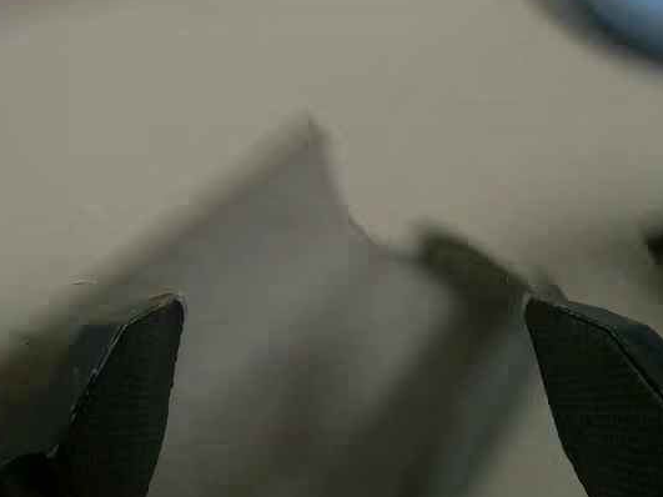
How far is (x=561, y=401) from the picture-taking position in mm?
88

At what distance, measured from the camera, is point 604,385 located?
0.075 meters

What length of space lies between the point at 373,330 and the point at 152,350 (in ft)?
0.328

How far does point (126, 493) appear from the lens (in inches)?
2.69

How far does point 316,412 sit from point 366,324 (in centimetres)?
3.9

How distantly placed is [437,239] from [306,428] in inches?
3.79

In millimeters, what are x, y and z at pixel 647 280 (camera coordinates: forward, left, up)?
(199, -126, -13)

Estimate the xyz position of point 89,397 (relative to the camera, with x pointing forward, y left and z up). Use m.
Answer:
(0.060, 0.031, -0.019)

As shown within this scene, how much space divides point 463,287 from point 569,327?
0.333 ft

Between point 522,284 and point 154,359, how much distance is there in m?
0.149

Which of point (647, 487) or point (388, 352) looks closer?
point (647, 487)

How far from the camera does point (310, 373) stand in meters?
0.157

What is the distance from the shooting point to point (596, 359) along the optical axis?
78 millimetres

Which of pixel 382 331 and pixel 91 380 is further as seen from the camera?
pixel 382 331

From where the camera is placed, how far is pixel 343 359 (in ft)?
0.535

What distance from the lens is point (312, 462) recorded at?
0.135 meters

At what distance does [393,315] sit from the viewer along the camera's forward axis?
17.7 centimetres

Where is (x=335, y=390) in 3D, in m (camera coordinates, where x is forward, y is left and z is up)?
(0.154, -0.001, -0.045)

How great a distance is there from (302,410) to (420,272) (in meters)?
0.072

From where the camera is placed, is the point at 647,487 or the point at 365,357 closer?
the point at 647,487

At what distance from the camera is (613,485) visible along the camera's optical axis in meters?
0.072
